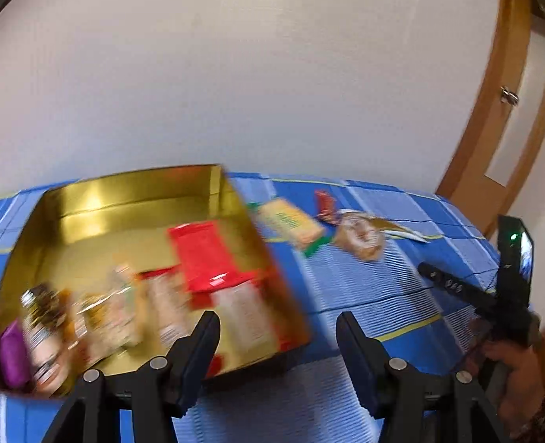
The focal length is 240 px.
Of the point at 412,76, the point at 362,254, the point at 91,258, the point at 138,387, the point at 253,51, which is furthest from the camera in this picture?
the point at 412,76

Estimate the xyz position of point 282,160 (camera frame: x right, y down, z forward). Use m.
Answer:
(0.021, -0.127, 0.492)

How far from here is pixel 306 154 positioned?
1.634ft

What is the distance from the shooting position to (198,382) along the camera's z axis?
2.95 inches

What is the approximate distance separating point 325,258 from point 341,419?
194 millimetres

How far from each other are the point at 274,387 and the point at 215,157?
15.73 inches

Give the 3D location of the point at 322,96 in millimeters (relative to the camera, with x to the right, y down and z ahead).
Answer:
(95, -248, 423)

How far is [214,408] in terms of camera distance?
13.9 cm

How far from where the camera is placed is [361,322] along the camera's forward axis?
0.755 feet

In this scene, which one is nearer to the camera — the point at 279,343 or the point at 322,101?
the point at 279,343

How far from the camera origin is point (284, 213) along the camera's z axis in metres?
0.329

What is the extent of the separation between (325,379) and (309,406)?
0.030m

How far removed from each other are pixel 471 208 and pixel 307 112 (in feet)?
2.379

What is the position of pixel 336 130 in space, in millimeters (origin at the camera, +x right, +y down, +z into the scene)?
(134, -197, 480)

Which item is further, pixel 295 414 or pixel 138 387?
pixel 295 414

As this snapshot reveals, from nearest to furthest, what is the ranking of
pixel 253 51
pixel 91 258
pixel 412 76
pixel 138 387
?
pixel 138 387 < pixel 91 258 < pixel 253 51 < pixel 412 76

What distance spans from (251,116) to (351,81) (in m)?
0.215

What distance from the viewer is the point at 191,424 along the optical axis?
0.405 feet

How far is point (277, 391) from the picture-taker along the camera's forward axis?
6.29 inches

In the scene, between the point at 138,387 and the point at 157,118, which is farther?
the point at 157,118

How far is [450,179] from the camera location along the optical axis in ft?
2.242

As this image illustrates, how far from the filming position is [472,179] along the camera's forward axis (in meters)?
0.700

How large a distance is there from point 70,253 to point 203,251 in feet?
0.588
